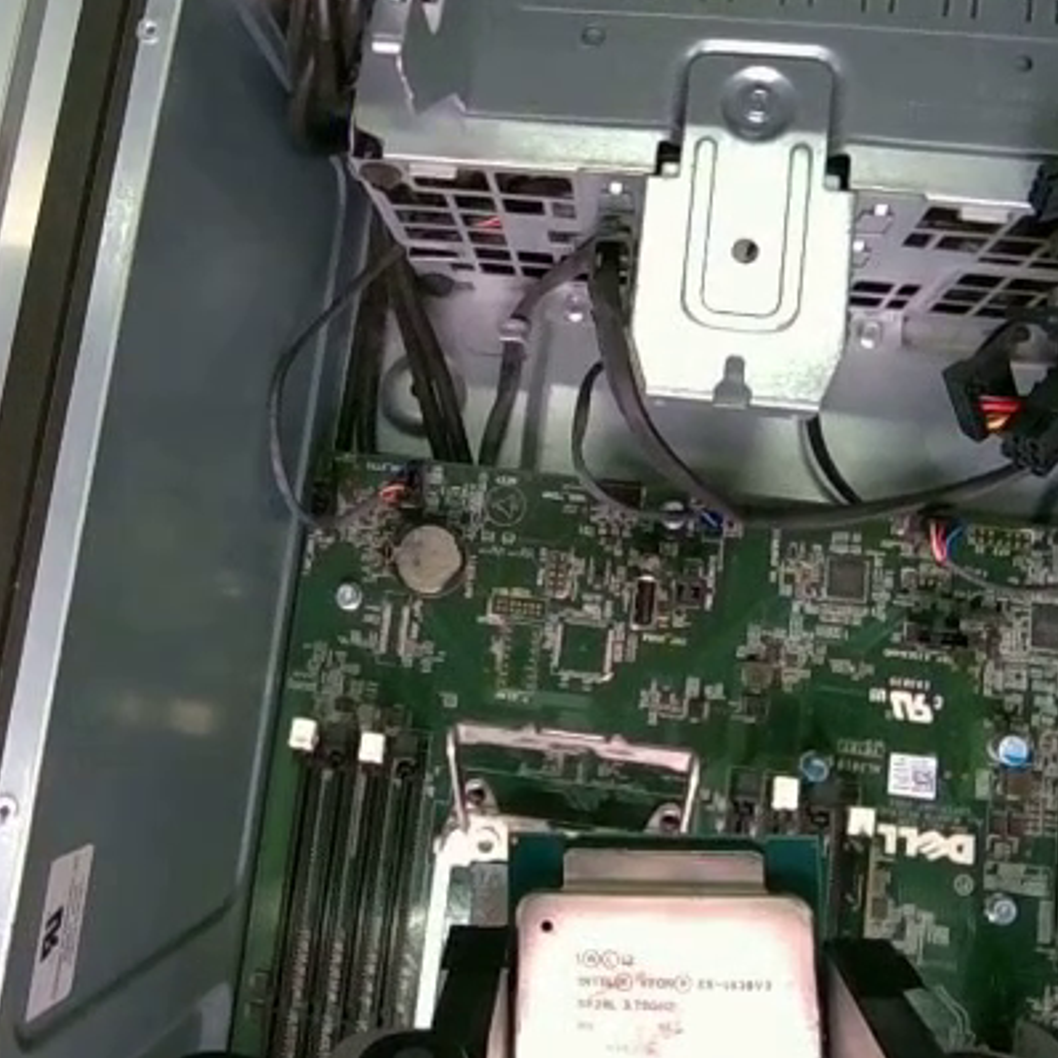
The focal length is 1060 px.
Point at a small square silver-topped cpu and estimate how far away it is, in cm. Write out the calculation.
Position in the image: (655, 984)
Edges: (517, 983), (814, 983)
Apparent size = 814 - 517 = 297 px
Real size ≈ 4.2 cm
Distance from the camera = focal length · real size / apparent size = 1060 · 4.2 / 297 = 15.0 cm
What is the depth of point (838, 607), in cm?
30.6
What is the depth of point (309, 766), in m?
0.309
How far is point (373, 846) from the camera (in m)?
0.305
